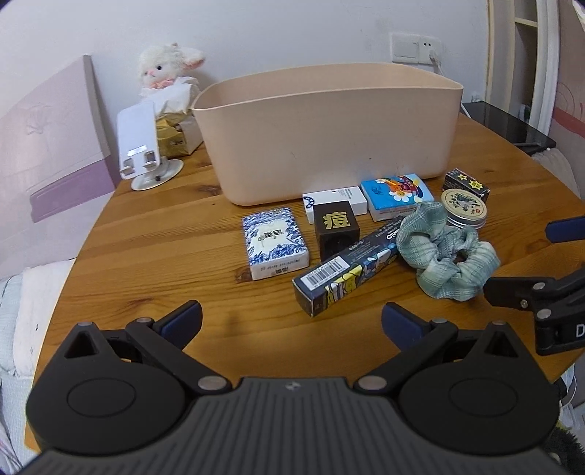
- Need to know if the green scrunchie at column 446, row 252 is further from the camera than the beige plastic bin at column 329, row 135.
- Nope.
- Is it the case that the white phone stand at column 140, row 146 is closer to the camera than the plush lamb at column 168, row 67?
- Yep.
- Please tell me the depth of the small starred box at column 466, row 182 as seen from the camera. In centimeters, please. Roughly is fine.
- 25 centimeters.
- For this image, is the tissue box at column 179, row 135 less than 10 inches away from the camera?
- Nope.
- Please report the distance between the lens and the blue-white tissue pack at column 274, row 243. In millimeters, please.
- 218 millimeters.
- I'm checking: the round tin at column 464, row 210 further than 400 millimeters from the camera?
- Nope.
